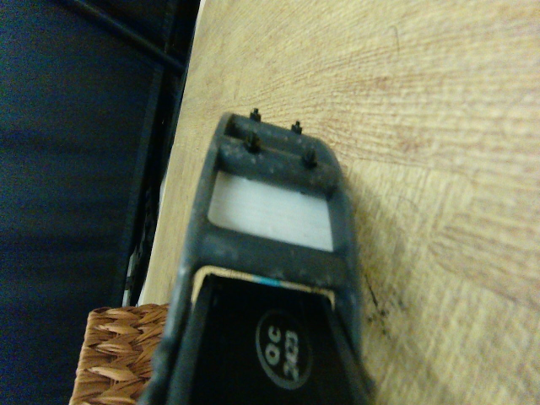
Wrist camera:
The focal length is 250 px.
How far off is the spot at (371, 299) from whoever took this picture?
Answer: ~2.9 inches
